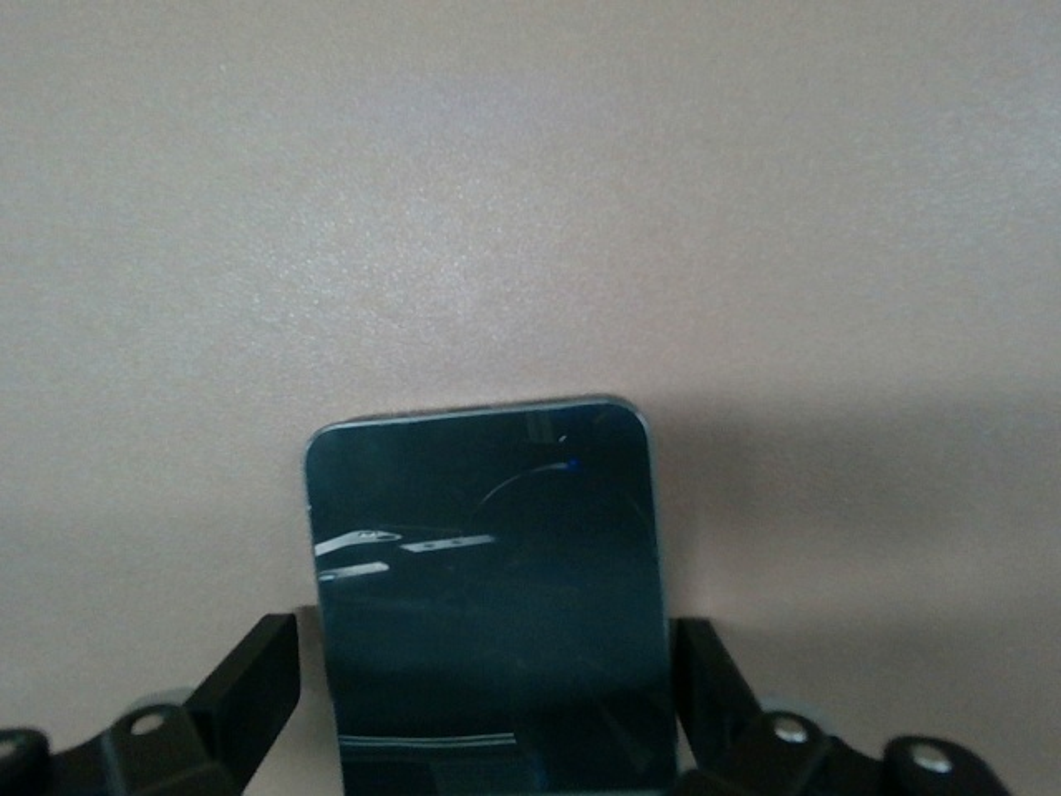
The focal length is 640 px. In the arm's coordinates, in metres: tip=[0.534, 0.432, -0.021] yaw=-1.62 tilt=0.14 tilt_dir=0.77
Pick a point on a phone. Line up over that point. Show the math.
Phone: pixel (493, 589)
Going straight down, the gripper lands at: (492, 634)
Gap right in the image ≈ 0.005 m
Gap up in the image ≈ 0.021 m
Image right, in the arm's axes = (cos(yaw), sin(yaw)) = (cos(-1.62), sin(-1.62)) = (-0.049, -0.999)
Image up, in the arm's axes = (-sin(yaw), cos(yaw)) = (0.999, -0.049)
Move = gap right × image right + gap up × image up = 0.005 × (-0.049, -0.999) + 0.021 × (0.999, -0.049) = (0.021, -0.006) m
Goal = tip + move = (0.534, 0.432) + (0.021, -0.006) = (0.555, 0.426) m
Length of the move = √(0.021² + (-0.006)²) = 0.022 m
Lined up before moving (within 0.02 m)? 0.022 ≥ 0.02, so no
